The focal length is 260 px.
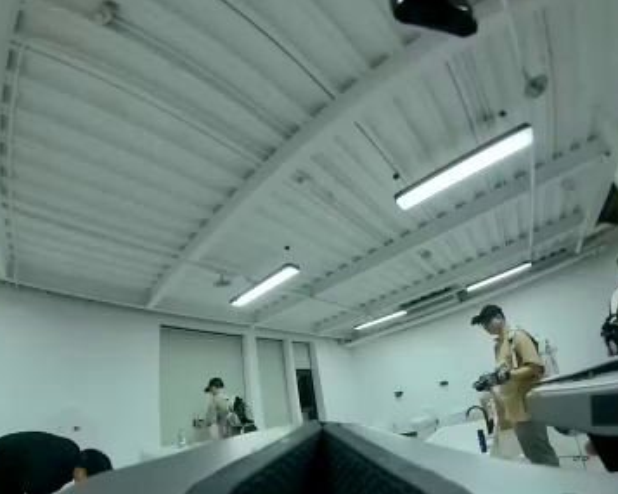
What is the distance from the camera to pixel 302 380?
439.2 centimetres

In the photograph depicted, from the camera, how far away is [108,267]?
2.62 metres

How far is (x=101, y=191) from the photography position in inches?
70.33

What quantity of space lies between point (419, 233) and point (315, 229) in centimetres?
119.8

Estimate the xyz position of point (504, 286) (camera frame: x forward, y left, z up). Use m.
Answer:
(4.104, -3.594, -0.606)

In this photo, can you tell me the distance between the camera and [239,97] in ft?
4.88

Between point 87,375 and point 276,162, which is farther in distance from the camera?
point 87,375

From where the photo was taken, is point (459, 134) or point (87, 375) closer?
point (459, 134)

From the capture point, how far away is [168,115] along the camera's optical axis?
1474 millimetres

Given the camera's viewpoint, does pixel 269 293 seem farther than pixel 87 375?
Yes

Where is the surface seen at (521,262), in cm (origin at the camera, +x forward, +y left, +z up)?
(364.5, -352.4, -12.4)

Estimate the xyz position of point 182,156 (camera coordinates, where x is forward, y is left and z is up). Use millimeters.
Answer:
(1742, 871, 649)

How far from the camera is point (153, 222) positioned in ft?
7.21

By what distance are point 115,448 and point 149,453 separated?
42.2cm

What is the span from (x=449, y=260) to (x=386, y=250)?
1.34 meters

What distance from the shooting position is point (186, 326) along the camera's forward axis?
361.2 centimetres

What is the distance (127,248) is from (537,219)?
16.382ft

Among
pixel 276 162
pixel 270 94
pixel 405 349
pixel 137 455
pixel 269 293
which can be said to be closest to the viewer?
pixel 270 94

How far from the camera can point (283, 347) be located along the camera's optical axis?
4.81 metres

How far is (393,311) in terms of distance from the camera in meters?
4.68

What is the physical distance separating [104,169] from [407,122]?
216.5cm

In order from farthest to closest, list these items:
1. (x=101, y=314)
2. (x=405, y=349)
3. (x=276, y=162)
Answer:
(x=405, y=349) → (x=101, y=314) → (x=276, y=162)

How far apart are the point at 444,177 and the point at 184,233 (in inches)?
89.54
